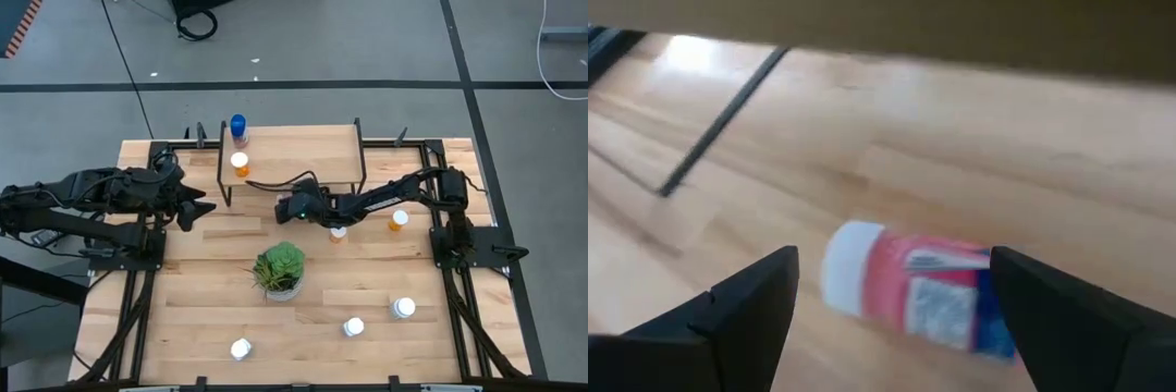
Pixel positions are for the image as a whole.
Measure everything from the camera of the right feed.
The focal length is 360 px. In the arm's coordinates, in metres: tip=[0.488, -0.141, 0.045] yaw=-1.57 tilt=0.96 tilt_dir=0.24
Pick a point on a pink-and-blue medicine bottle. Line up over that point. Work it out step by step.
Pink-and-blue medicine bottle: pixel (924, 294)
Spot straight below the gripper: (911, 275)
Error right in the image ≈ 0.004 m
Error up in the image ≈ -0.006 m
Image right, in the arm's axes = (cos(yaw), sin(yaw)) = (cos(-1.57), sin(-1.57)) = (0.001, -1.000)
Image up, in the arm's axes = (-sin(yaw), cos(yaw)) = (1.000, 0.001)
Move = error right * image right + error up * image up = 0.004 * (0.001, -1.000) + (-0.006) * (1.000, 0.001) = (-0.006, -0.004) m
Goal = tip + move = (0.488, -0.141) + (-0.006, -0.004) = (0.482, -0.145) m
Length of the move = sqrt((-0.006)^2 + (-0.004)^2) = 0.007 m
Lined up already (within 0.02 m)? 0.007 < 0.02, so yes
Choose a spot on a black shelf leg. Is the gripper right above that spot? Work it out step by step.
Black shelf leg: pixel (721, 121)
Spot straight below the gripper: (911, 275)
Error right in the image ≈ -0.136 m
Error up in the image ≈ 0.141 m
Image right, in the arm's axes = (cos(yaw), sin(yaw)) = (cos(-1.57), sin(-1.57)) = (0.001, -1.000)
Image up, in the arm's axes = (-sin(yaw), cos(yaw)) = (1.000, 0.001)
Move = error right * image right + error up * image up = -0.136 * (0.001, -1.000) + 0.141 * (1.000, 0.001) = (0.141, 0.136) m
Goal = tip + move = (0.488, -0.141) + (0.141, 0.136) = (0.629, -0.005) m
Length of the move = sqrt(0.141^2 + 0.136^2) = 0.196 m
Lined up (within 0.02 m)? 0.196 >= 0.02, so no
